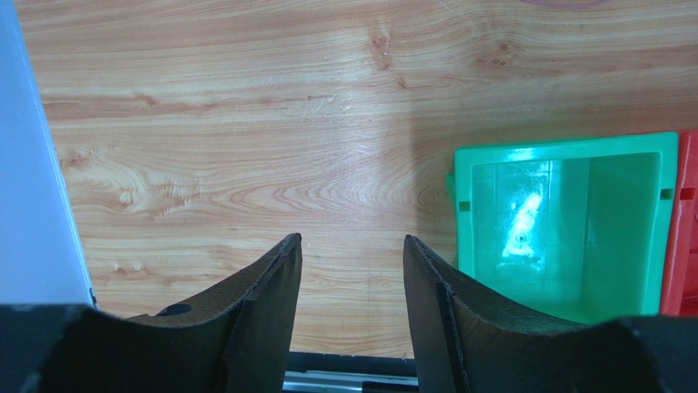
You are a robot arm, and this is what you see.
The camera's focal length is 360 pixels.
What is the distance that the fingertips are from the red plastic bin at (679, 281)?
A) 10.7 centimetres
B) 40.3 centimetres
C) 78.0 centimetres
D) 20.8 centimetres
D
